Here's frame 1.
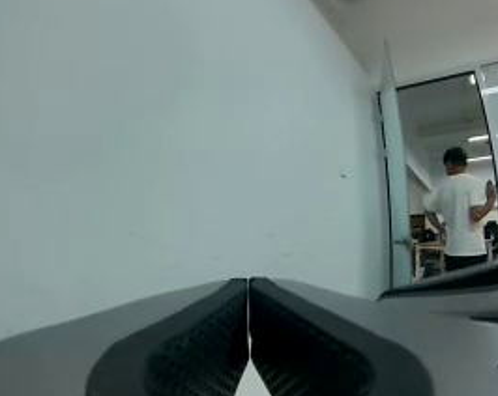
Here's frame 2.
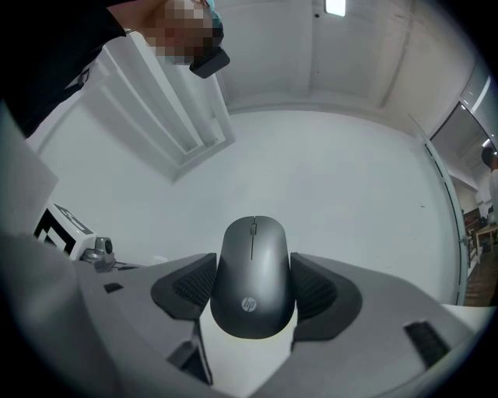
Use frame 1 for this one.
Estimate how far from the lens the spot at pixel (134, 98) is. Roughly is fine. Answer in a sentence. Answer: Looking through the camera, the spot at pixel (134, 98) is about 2 ft away.
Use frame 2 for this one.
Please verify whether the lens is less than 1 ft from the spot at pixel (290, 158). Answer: No.
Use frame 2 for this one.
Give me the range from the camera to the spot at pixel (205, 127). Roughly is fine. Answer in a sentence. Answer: The depth at the spot at pixel (205, 127) is 3 ft.
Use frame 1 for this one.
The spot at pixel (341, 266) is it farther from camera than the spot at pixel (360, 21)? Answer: No.
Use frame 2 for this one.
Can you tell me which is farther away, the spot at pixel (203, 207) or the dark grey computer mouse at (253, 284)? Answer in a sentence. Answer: Of the spot at pixel (203, 207) and the dark grey computer mouse at (253, 284), the camera is farther from the spot at pixel (203, 207).
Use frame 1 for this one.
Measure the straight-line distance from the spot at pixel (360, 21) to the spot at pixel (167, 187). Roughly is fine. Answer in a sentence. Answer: The 3D distance between the spot at pixel (360, 21) and the spot at pixel (167, 187) comes to 9 ft.
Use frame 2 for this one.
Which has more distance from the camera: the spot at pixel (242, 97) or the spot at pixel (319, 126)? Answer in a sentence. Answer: Depth comparison of the spot at pixel (319, 126) and the spot at pixel (242, 97): the farther is the spot at pixel (242, 97).
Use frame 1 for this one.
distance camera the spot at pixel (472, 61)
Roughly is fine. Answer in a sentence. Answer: The spot at pixel (472, 61) lies at roughly 6 ft from the camera.
